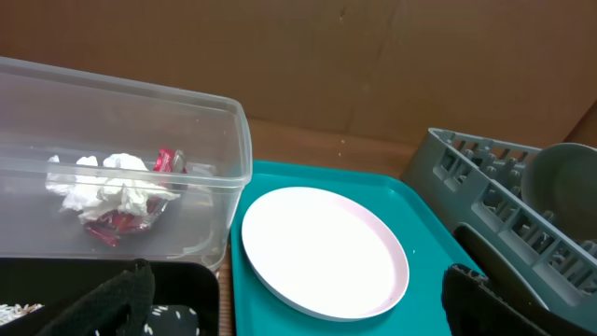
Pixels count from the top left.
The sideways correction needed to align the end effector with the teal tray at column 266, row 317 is 2.7 cm to the left.
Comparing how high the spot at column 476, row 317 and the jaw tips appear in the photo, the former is lower.
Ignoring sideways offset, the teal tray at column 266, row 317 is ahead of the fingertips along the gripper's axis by 10.5 cm.
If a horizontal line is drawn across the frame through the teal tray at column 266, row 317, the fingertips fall above it.
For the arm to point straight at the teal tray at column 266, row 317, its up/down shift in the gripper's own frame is 15.6 cm down.
